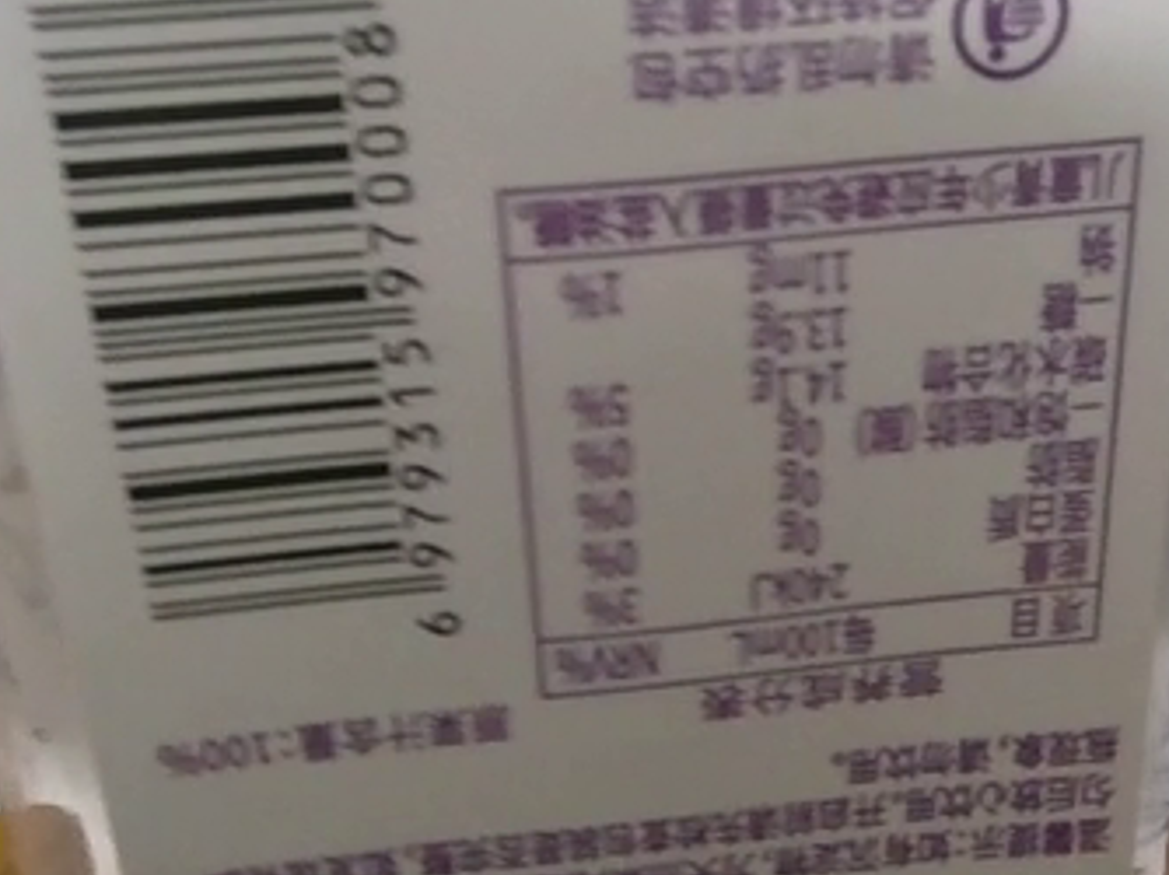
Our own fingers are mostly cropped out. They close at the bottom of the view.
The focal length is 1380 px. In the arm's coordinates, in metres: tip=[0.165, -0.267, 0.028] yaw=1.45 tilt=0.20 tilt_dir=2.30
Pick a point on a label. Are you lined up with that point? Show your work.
Label: at (593, 309)
Going straight down, the gripper lands at: (632, 867)
Error right in the image ≈ -0.003 m
Error up in the image ≈ 0.045 m
Image right, in the arm's axes = (cos(yaw), sin(yaw)) = (cos(1.45), sin(1.45)) = (0.121, 0.993)
Image up, in the arm's axes = (-sin(yaw), cos(yaw)) = (-0.993, 0.121)
Move = error right × image right + error up × image up = -0.003 × (0.121, 0.993) + 0.045 × (-0.993, 0.121) = (-0.045, 0.002) m
New position = tip + move = (0.165, -0.267) + (-0.045, 0.002) = (0.120, -0.265) m
Distance to move = √((-0.045)² + 0.002²) = 0.045 m
Lined up (within 0.02 m)? 0.045 ≥ 0.02, so no
